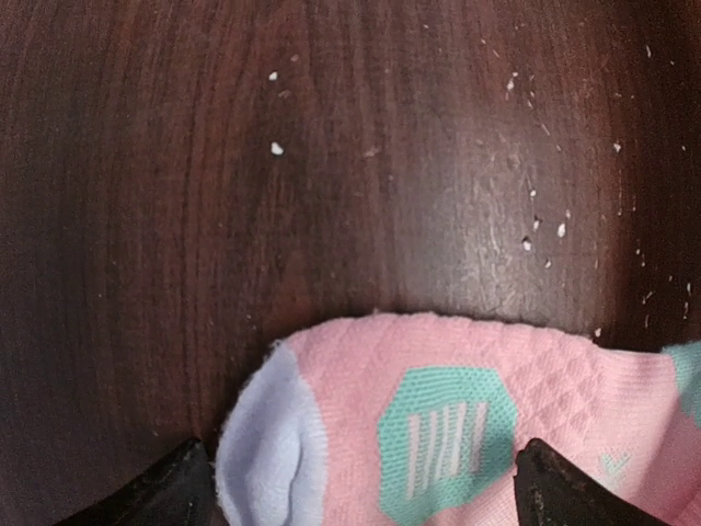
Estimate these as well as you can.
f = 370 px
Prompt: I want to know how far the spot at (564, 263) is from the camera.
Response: 108 mm

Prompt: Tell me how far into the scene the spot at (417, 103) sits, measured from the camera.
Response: 97 mm

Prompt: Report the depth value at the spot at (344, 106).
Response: 94 mm

